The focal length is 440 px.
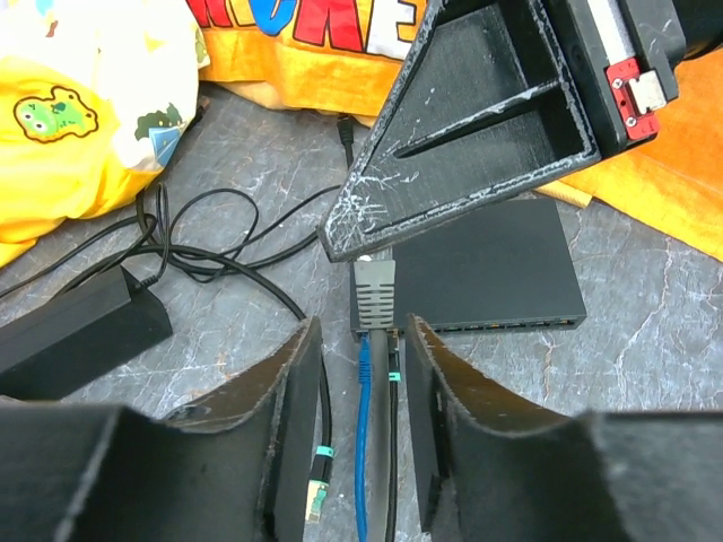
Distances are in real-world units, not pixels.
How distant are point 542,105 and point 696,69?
0.255m

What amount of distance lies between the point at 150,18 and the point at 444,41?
0.372 m

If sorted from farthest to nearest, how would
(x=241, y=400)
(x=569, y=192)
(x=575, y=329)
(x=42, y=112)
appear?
(x=42, y=112), (x=569, y=192), (x=575, y=329), (x=241, y=400)

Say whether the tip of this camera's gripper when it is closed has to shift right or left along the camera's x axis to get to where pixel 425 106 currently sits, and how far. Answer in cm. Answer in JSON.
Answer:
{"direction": "right", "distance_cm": 1.9}

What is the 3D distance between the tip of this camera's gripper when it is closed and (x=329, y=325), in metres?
0.186

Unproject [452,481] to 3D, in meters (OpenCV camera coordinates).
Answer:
(0.012, 0.029, 0.062)

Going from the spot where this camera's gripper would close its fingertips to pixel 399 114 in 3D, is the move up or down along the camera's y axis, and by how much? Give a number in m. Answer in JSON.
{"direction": "up", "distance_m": 0.067}

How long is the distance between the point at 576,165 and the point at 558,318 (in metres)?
0.196

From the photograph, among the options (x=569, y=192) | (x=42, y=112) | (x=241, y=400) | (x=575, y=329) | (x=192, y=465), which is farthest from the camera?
(x=42, y=112)

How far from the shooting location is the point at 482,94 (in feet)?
0.437

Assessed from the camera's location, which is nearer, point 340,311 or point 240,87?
point 340,311

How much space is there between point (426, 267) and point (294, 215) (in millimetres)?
133

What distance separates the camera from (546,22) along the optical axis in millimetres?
117

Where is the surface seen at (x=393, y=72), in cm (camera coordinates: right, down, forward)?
(2.1, -16.8, 37.2)

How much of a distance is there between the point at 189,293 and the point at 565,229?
0.306 metres

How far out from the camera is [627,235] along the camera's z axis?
34.3 cm

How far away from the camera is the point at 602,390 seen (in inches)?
11.41

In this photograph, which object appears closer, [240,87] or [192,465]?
[192,465]

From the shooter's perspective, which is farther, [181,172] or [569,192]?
[181,172]

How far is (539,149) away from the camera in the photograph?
0.133 meters

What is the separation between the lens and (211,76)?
447 millimetres

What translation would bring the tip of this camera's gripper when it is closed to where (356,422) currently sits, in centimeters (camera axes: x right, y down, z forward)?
(-0.6, 8.2, 14.7)

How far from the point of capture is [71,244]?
1.297 ft

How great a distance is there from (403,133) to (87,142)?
39.9cm

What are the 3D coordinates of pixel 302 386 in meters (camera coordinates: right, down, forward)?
(-0.015, 0.026, 0.101)

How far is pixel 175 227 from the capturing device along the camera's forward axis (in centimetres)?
39.3

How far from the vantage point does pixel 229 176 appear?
41.6cm
